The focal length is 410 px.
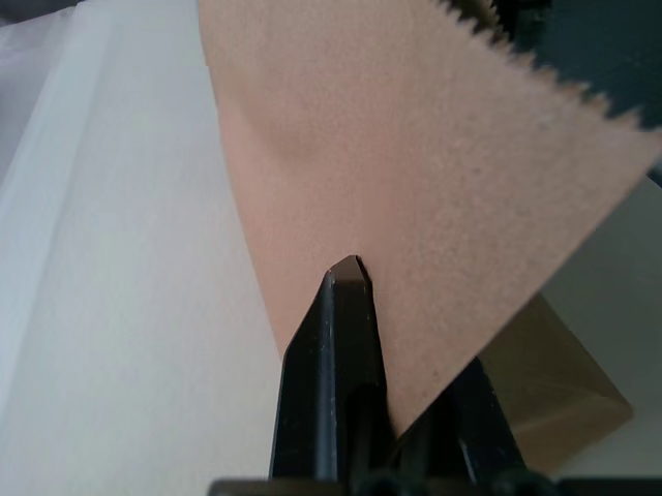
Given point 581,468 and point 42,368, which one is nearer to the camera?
point 581,468

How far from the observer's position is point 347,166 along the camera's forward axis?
0.09 meters

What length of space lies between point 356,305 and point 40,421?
0.18m

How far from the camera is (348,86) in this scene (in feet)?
0.28

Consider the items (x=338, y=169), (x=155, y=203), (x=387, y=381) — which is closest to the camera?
(x=387, y=381)

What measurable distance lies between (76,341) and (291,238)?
0.451ft

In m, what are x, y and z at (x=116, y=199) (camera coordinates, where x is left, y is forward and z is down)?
(0.133, 0.250, -0.031)

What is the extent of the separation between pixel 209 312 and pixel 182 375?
31 mm

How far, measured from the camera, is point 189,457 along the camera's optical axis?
15.7cm

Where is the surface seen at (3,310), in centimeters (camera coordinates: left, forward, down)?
(17.4, 21.3, 3.3)

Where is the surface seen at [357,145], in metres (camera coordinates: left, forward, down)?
(-0.005, 0.086, -0.022)

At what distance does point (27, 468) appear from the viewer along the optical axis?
163 millimetres

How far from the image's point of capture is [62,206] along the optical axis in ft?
0.83

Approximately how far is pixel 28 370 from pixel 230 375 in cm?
10.2

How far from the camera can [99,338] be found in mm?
195

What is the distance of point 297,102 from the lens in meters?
0.11

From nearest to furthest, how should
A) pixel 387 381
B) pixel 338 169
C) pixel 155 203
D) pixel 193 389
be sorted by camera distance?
pixel 387 381 < pixel 338 169 < pixel 193 389 < pixel 155 203

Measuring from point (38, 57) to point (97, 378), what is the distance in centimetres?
38.1

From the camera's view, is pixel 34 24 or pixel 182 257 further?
pixel 34 24

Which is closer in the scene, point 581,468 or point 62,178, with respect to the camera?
point 581,468

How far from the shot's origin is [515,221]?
0.198 ft

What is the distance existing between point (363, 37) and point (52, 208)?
254 millimetres

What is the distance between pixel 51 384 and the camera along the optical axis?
18.4cm
